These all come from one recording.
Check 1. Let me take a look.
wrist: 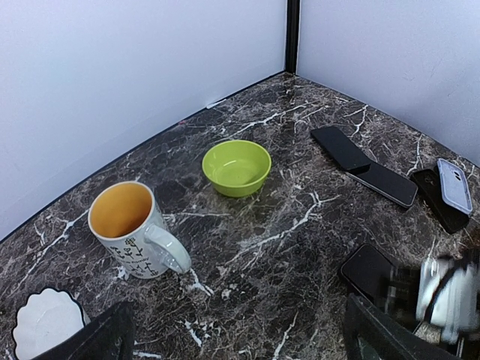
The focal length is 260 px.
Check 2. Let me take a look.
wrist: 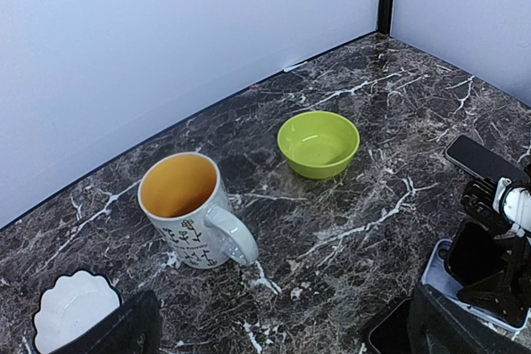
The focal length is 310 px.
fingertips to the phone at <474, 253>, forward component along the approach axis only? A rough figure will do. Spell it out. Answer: One hundred fifty-one millimetres
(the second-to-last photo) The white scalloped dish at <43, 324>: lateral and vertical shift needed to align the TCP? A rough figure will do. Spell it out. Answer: Two hundred eighty-eight millimetres left, two hundred eighteen millimetres down
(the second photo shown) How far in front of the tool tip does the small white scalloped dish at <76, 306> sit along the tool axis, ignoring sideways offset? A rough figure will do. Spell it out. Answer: One hundred twenty-four millimetres
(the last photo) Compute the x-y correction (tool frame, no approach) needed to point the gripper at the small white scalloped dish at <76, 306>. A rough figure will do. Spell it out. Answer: Two hundred sixty-one millimetres left, two hundred eighteen millimetres down
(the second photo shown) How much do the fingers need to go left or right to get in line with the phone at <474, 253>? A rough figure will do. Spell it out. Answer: Two hundred twenty millimetres right
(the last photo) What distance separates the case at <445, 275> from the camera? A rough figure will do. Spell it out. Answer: Two hundred ninety-six millimetres
